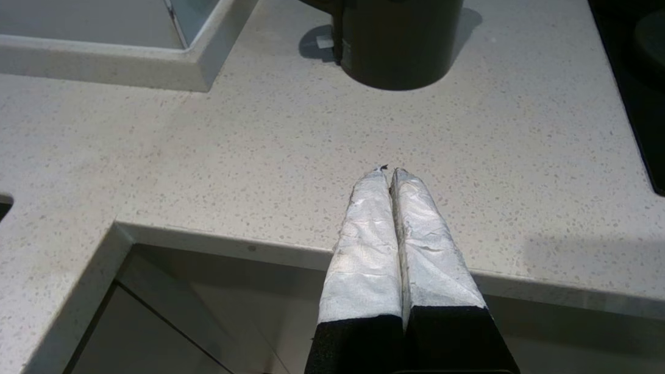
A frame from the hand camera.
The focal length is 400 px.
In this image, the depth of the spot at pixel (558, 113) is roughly 41.4 centimeters.
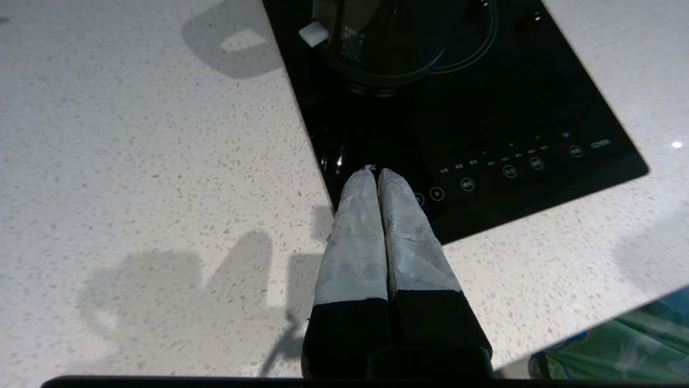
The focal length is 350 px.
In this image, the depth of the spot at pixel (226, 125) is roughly 30.9 centimeters.
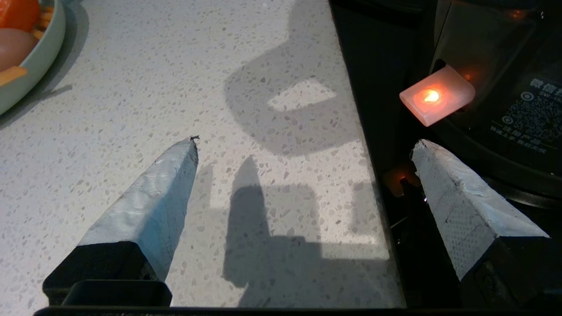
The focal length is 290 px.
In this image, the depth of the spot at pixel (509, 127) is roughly 10.6 centimeters.
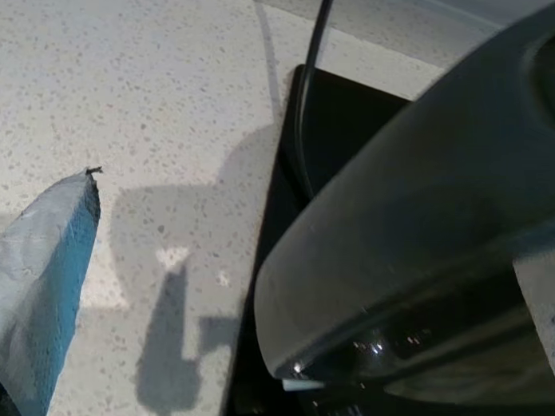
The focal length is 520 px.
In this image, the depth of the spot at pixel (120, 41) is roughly 35.7 centimeters.
